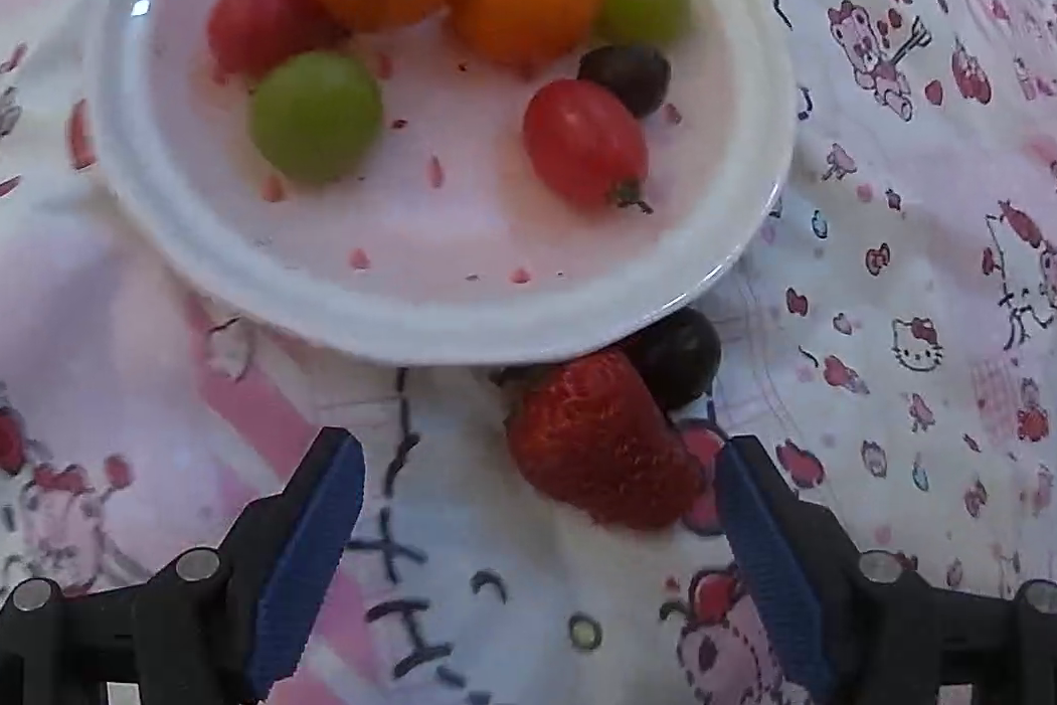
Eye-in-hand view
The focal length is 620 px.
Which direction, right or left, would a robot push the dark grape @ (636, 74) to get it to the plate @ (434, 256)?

Left

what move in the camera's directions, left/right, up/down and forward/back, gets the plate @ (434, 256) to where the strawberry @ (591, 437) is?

Right by 3.5 cm, down by 3.7 cm, back by 2.7 cm

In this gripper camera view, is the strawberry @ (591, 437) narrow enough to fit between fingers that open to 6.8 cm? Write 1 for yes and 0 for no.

1

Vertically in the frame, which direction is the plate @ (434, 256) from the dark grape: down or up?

Down

